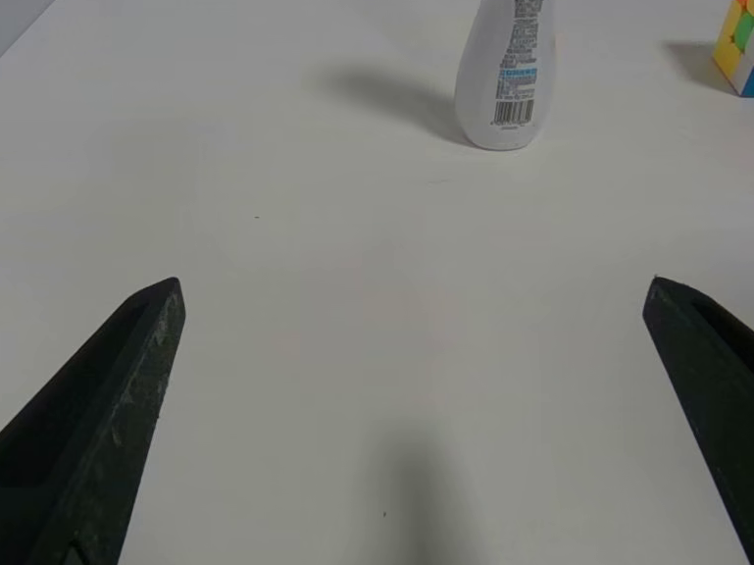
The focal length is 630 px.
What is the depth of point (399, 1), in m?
0.551
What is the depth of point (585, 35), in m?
0.492
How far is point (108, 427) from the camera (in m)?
0.100
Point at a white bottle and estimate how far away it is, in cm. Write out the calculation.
Location: (511, 63)
Opposite edges: (466, 44), (553, 55)
Apparent size = sqrt((553 - 466)^2 + (55 - 44)^2) = 88 px
Actual size: about 4.8 cm
Distance = focal length * actual size / apparent size = 630 * 4.8 / 88 = 34.4 cm
